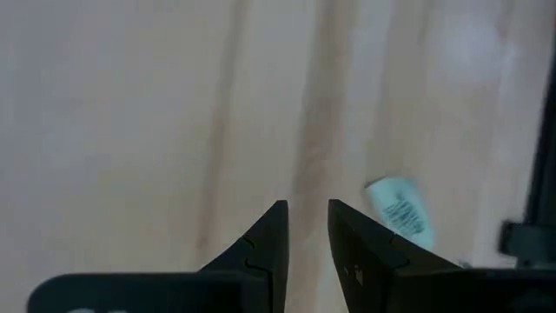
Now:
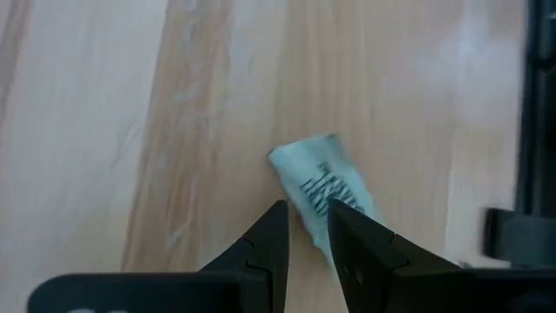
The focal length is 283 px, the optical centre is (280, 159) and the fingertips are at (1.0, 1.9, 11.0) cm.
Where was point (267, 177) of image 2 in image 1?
[363, 204]
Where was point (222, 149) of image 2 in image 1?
[332, 186]
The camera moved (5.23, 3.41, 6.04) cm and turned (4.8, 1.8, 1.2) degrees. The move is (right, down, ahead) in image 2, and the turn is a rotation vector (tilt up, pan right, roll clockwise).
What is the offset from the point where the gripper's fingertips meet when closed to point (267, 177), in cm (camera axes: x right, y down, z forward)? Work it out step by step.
Match in image 1: (363, 204)
Lens distortion: small
With the camera's turn undone = (363, 204) rotated by (-4.8, -1.8, -1.2) degrees = (356, 226)
Parallax in x = 356 - 267 = 89 px
Pixels from centre = 356 - 280 = 76 px
Depth = (focal length * move right - pixels from centre * move ahead) / parallax = (283 * 5.23 - 76 * 6.04) / 89 = (1480.09 - 459.04) / 89 = 1021.05 / 89 = 11.5 cm
Right of the camera = (x - centre x) * depth / focal length = (267 - 280) * 11.5 / 283 = -0.5 cm
Down from the camera = (y - centre y) * depth / focal length = (177 - 159) * 11.5 / 283 = 0.7 cm
Offset = (right, down, depth) - fingertips = (-0.5, 0.7, 11.5) - (1.0, 1.9, 11.0) = (-1.5, -1.2, 0.5) cm
Between the fingers? maybe
